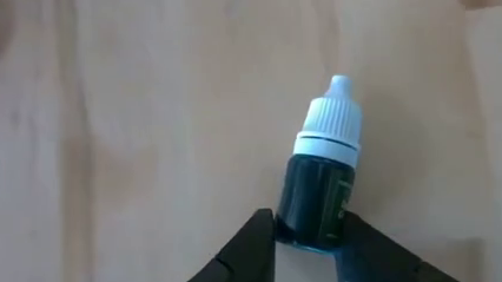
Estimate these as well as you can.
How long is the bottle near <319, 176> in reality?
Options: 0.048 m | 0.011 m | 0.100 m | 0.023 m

0.048 m

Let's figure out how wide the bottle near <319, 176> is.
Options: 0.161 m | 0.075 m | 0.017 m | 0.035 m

0.017 m

